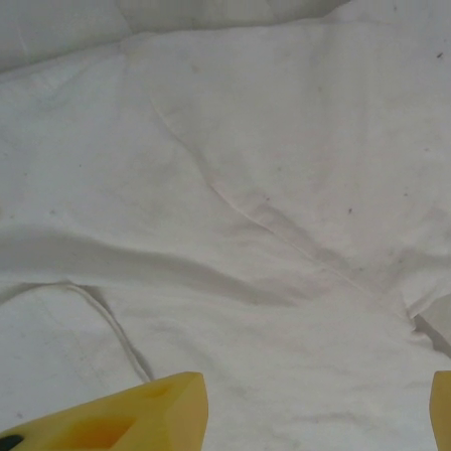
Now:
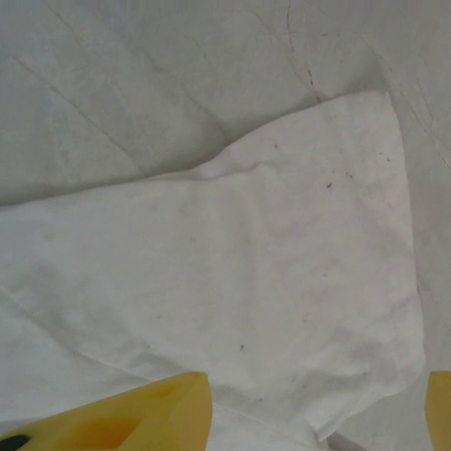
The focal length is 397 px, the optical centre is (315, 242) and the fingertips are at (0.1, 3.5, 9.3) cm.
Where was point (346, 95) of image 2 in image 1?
out of view
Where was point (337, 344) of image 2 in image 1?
[432, 223]
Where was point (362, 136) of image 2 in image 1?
out of view
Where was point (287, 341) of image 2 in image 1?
[389, 212]
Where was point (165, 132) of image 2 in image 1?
out of view
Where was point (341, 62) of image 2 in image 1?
out of view
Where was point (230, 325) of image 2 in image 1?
[341, 187]
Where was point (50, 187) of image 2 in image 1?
[198, 23]
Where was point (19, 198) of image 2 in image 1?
[172, 28]
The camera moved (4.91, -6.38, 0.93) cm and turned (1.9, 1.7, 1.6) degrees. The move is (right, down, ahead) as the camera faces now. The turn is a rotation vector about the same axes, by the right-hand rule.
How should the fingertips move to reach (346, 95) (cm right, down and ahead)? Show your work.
Match in image 1: out of view, so can't triangulate
Depth ≈ 19.4 cm
Right of the camera = (x − centre x) × depth / focal length = (346 − 315) × 19.4 / 397 = 1.5 cm
Down from the camera = (y − centre y) × depth / focal length = (95 − 242) × 19.4 / 397 = -7.2 cm
Offset = (right, down, depth) − fingertips = (1.5, -7.2, 19.4) − (0.1, 3.5, 9.3) = (1.4, -10.7, 10.1) cm
Between the fingers? no
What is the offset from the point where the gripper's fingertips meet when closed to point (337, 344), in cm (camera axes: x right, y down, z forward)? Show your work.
Match in image 1: (432, 223)
Lens distortion: small
Corrected for the turn = (432, 223) rotated by (-1.9, -1.7, -1.6) degrees = (419, 233)
Disparity in y = 233 − 344 = -111 px
Pixels from centre = 233 − 242 = -9 px
Depth = (focal length × move down − pixels from centre × move ahead) / disparity = (397 × (-6.38) − (-9) × 0.93) / (-111) = (-2532.86 − (-8.37)) / (-111) = -2524.49 / (-111) = 22.7 cm
Right of the camera = (x − centre x) × depth / focal length = (337 − 315) × 22.7 / 397 = 1.3 cm
Down from the camera = (y − centre y) × depth / focal length = (344 − 242) × 22.7 / 397 = 5.8 cm
Offset = (right, down, depth) − fingertips = (1.3, 5.8, 22.7) − (0.1, 3.5, 9.3) = (1.2, 2.3, 13.4) cm
Between the fingers? no
